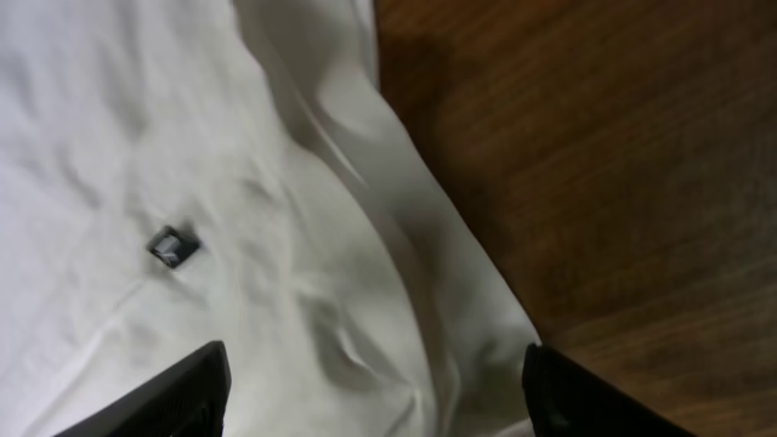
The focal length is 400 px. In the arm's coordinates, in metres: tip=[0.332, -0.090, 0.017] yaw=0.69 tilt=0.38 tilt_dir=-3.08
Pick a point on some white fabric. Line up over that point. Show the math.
White fabric: pixel (163, 111)
Spot straight below the gripper: (411, 316)
Gap right in the image ≈ -0.093 m
Gap up in the image ≈ 0.061 m
Image right, in the arm's axes = (cos(yaw), sin(yaw)) = (cos(0.69), sin(0.69)) = (0.771, 0.637)
Image up, in the arm's axes = (-sin(yaw), cos(yaw)) = (-0.637, 0.771)
Move = gap right * image right + gap up * image up = -0.093 * (0.771, 0.637) + 0.061 * (-0.637, 0.771) = (-0.111, -0.012) m
Target = tip + move = (0.332, -0.090) + (-0.111, -0.012) = (0.221, -0.102) m
Distance to move = sqrt((-0.111)^2 + (-0.012)^2) = 0.112 m
Lined up before the move (within 0.02 m)? 0.112 >= 0.02, so no
